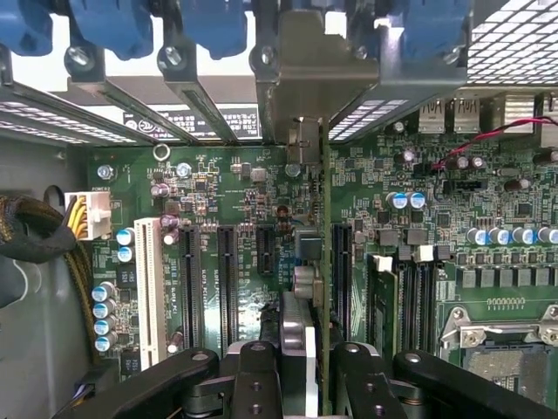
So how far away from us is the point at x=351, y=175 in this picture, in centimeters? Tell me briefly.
18.6 centimeters.
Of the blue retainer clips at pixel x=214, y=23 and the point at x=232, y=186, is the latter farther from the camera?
yes
